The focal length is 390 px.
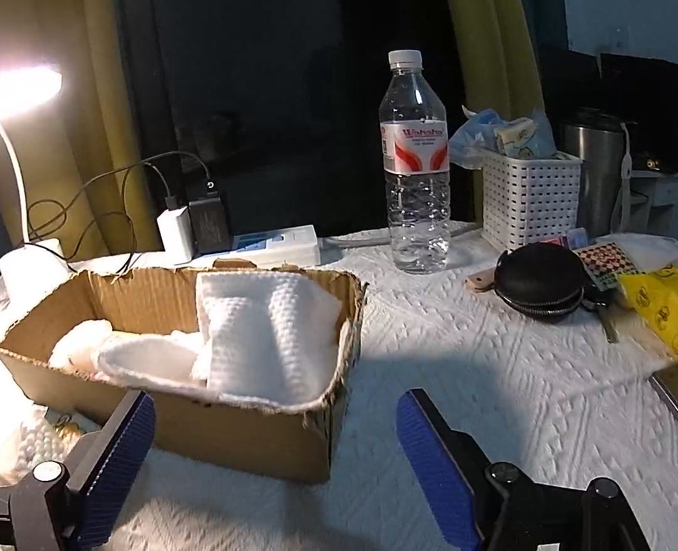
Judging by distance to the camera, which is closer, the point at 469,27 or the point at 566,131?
the point at 566,131

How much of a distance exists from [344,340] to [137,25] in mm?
802

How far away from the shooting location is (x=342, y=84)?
32.25 inches

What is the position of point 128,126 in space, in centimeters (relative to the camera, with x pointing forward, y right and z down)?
(53.6, -33.9, -25.3)

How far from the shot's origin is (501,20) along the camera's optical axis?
74.6cm

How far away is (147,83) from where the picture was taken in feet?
2.18

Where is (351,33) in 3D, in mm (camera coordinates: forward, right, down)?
(779, 51, -565)

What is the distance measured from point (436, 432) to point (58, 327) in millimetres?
326

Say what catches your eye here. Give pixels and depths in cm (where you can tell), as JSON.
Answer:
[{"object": "black pouch", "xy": [540, 285], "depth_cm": 29.0}, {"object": "water bottle", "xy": [416, 168]}, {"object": "white basket", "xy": [529, 198], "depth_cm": 37.1}, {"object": "folded white towel", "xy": [269, 331], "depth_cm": 20.6}, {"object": "torn cardboard box", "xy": [255, 431], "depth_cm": 16.3}]

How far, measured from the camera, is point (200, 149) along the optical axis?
0.78 meters

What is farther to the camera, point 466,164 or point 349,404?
point 466,164

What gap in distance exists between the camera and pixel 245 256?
423mm

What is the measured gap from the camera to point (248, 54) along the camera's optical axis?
73.2 cm

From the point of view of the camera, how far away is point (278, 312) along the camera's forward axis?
215 mm

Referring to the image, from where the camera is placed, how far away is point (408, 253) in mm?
398

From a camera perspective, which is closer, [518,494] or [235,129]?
[518,494]

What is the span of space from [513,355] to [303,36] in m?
0.80

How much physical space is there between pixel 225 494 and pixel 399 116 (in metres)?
0.33
